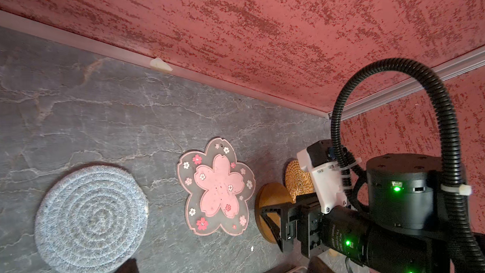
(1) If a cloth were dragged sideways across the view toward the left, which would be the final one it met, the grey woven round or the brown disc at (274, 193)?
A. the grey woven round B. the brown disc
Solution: A.
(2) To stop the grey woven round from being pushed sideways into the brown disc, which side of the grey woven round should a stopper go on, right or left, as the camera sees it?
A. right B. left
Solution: A.
